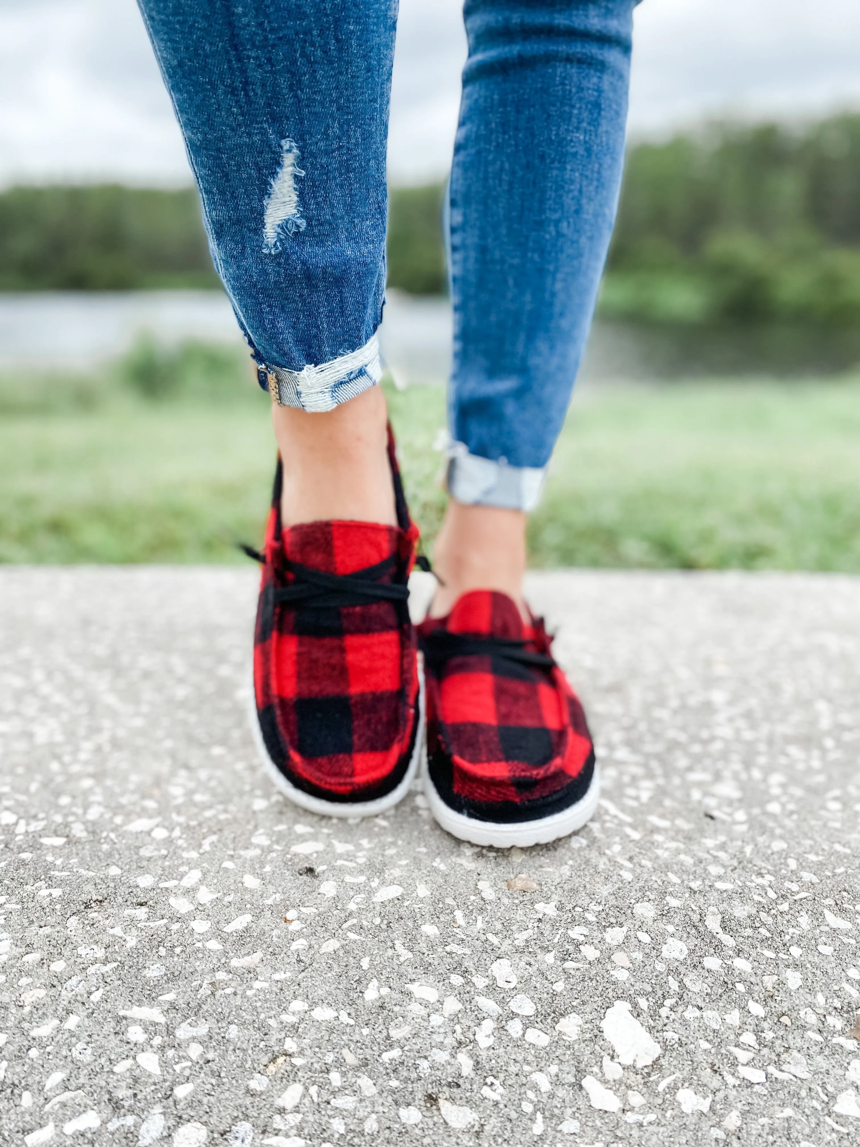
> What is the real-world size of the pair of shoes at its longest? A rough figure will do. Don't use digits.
Two hundred fifty-two millimetres
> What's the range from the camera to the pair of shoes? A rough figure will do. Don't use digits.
Six hundred fifty millimetres
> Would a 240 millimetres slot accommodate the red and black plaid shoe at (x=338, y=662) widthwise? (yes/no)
Yes
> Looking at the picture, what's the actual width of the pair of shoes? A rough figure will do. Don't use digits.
One hundred sixty-three millimetres
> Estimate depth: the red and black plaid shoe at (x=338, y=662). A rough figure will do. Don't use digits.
Six hundred fifty-two millimetres
